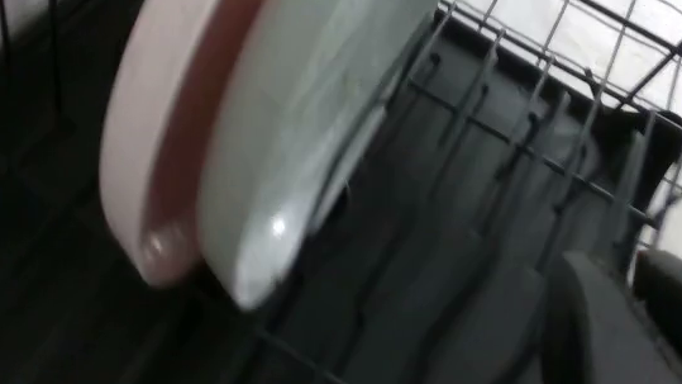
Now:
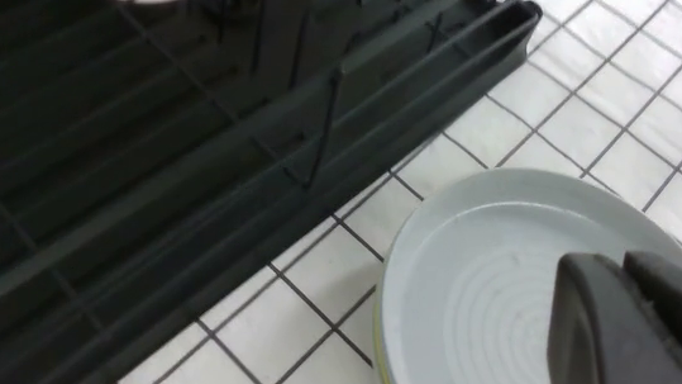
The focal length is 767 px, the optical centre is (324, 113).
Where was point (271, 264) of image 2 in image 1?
out of view
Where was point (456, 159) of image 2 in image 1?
hidden
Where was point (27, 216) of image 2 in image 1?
out of view
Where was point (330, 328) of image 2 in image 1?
out of view
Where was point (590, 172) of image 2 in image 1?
out of view
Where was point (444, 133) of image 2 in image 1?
hidden
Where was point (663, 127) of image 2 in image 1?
out of view
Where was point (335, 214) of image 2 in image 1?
out of view
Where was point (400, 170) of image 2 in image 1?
out of view
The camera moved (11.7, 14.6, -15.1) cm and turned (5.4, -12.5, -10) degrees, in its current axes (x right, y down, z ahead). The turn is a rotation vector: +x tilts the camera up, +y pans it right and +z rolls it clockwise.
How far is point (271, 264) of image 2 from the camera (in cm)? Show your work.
Same point in image 1: out of view, so can't triangulate
Depth ≈ 41.1 cm
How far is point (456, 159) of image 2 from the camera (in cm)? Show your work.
Same point in image 1: hidden, so can't triangulate
Depth ≈ 47.3 cm
